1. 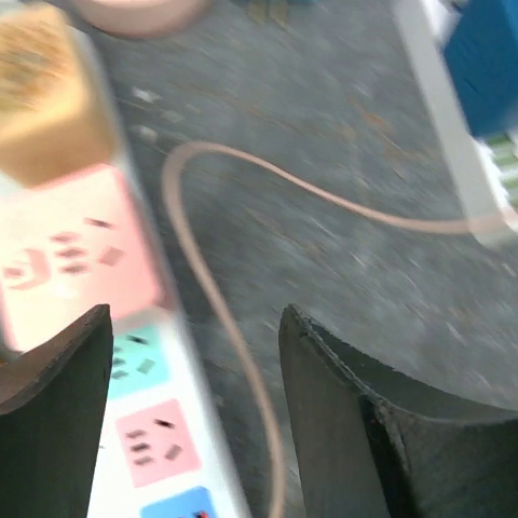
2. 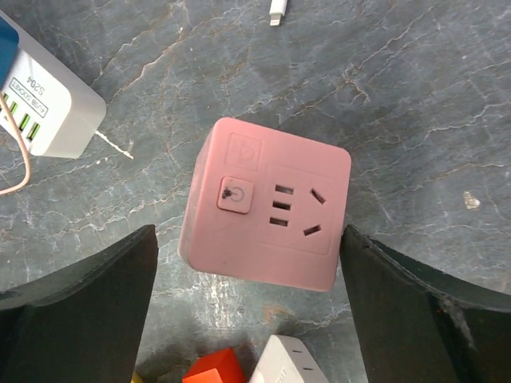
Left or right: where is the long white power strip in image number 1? Left
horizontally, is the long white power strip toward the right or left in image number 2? Left
